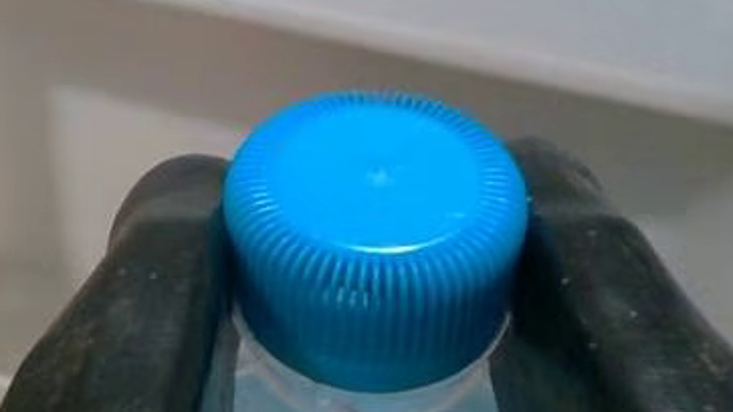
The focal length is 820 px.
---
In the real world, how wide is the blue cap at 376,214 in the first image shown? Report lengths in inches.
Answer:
1.1 inches
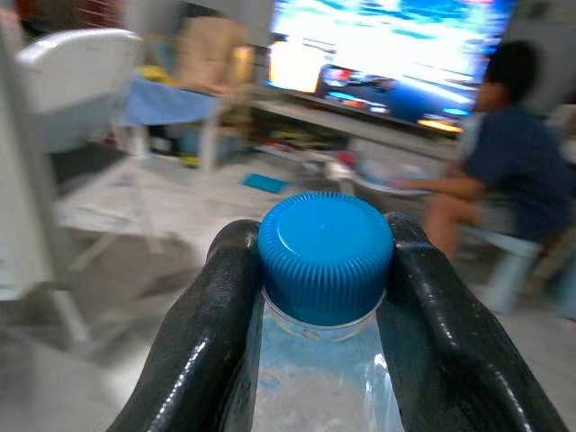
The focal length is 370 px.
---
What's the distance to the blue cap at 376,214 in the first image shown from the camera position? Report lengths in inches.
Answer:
3.0 inches
